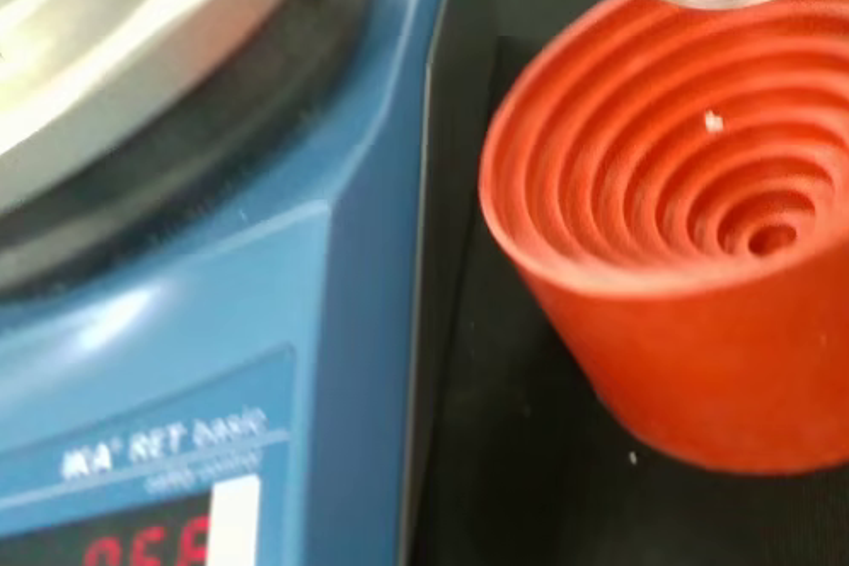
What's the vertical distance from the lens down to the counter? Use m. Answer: 0.160 meters
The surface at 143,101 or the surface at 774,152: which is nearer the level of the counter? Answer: The surface at 774,152
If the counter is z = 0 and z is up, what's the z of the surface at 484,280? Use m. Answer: 0.000 meters
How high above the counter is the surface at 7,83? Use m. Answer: 0.093 meters
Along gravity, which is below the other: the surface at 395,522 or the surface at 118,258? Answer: The surface at 395,522
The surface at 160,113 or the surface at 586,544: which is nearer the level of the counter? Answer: The surface at 586,544
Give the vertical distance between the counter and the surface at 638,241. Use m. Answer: 0.026 meters
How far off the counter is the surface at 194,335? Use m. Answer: 0.059 meters
